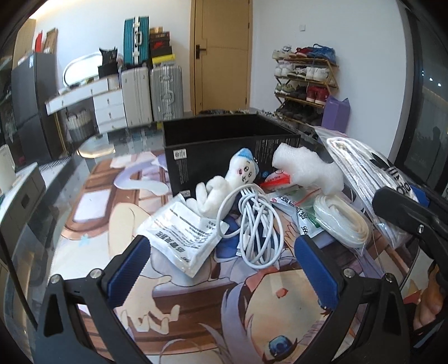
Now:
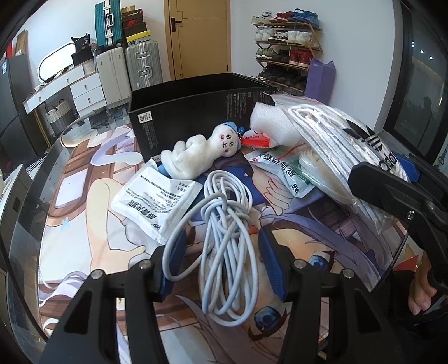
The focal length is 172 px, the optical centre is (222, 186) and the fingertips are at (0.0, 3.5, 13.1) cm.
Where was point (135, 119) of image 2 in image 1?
[170, 154]
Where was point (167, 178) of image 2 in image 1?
[196, 215]
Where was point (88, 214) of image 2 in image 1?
[111, 236]
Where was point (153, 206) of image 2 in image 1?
[181, 240]
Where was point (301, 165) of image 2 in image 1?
[315, 211]
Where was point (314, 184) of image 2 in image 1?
[323, 228]
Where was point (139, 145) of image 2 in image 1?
[170, 179]
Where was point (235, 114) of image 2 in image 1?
[262, 160]
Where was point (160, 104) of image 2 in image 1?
[195, 144]
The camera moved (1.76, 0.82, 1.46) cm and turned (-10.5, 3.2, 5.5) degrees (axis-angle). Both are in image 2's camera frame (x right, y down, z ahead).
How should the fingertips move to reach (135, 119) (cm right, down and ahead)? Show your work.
Match in image 1: (170, 154)
Lens distortion: too large to triangulate
Depth by eye ≈ 14.1 cm
Right of the camera ≈ -8.4 cm
Down from the camera ≈ -6.4 cm
Offset = (right, down, depth) − fingertips = (-8.4, -6.4, 14.1) − (0.0, 3.5, 13.1) = (-8.4, -9.9, 1.0) cm
Between the fingers? no
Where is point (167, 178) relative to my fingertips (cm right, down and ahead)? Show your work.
Match in image 1: (196, 215)
Lens distortion: too large to triangulate
Depth by eye ≈ 14.6 cm
Right of the camera ≈ -4.9 cm
Down from the camera ≈ -0.7 cm
Offset = (right, down, depth) − fingertips = (-4.9, -0.7, 14.6) − (0.0, 3.5, 13.1) = (-4.9, -4.2, 1.5) cm
Between the fingers? no
